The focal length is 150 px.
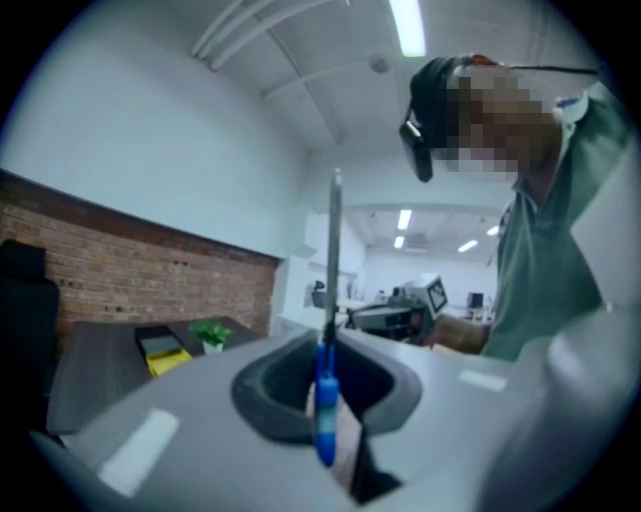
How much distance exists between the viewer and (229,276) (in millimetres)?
1229

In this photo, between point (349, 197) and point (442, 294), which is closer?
point (442, 294)

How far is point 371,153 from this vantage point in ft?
5.27

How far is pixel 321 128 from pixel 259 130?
2.671 feet

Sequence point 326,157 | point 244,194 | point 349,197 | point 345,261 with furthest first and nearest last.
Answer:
point 345,261 > point 326,157 > point 349,197 > point 244,194

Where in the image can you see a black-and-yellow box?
(161,346)

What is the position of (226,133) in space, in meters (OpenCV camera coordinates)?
(-0.763, -0.994, 0.894)

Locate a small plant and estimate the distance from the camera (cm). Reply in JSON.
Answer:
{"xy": [210, 332], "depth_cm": 59.1}

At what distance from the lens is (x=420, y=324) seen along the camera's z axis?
22.9 cm

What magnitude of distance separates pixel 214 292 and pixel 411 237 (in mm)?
5998

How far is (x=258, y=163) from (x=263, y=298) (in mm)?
1424

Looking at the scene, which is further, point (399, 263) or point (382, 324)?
point (399, 263)

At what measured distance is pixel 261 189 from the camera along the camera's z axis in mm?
1343

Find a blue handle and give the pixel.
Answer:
(326, 420)

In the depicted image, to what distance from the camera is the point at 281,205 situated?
5.354 ft

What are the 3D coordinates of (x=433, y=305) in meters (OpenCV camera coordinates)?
(0.196, 0.086, 0.225)

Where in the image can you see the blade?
(335, 251)

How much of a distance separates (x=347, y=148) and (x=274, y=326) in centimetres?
247.5

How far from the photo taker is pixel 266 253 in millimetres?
1474

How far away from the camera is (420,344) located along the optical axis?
9.19 inches

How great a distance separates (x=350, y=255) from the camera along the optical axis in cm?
432.8
